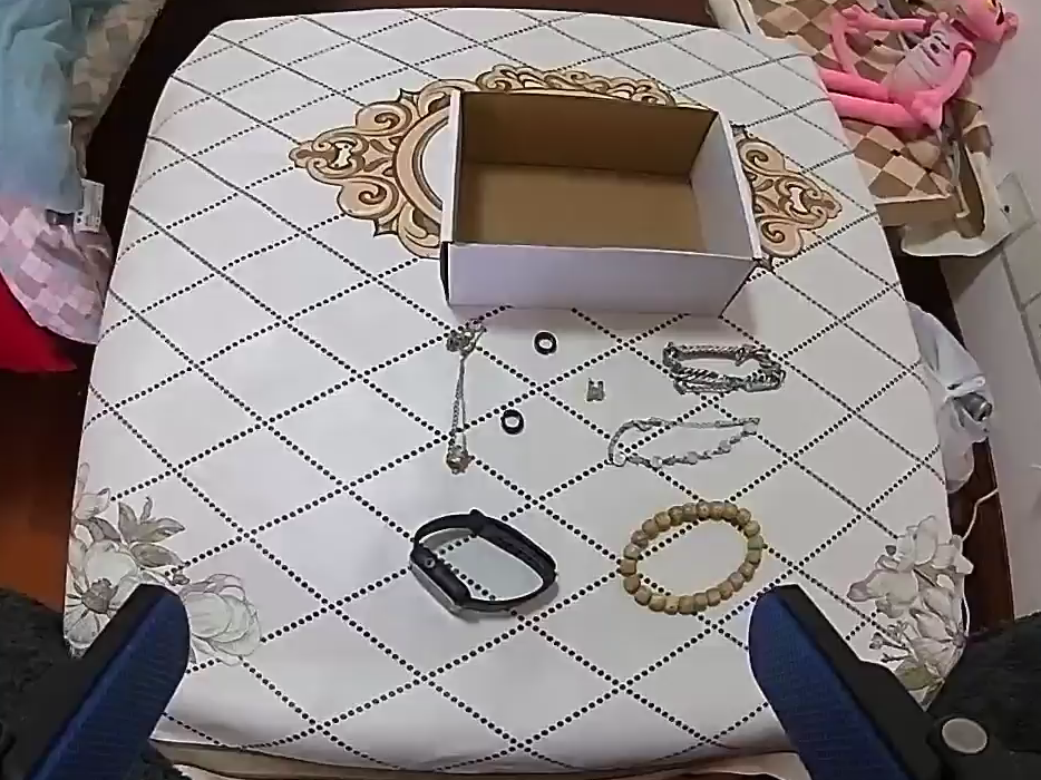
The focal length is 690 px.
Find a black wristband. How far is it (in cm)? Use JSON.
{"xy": [480, 526], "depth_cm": 35.9}
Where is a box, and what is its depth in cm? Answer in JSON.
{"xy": [599, 204], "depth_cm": 45.4}
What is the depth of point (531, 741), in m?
0.330
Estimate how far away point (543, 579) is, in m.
0.361
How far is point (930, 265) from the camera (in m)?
0.893
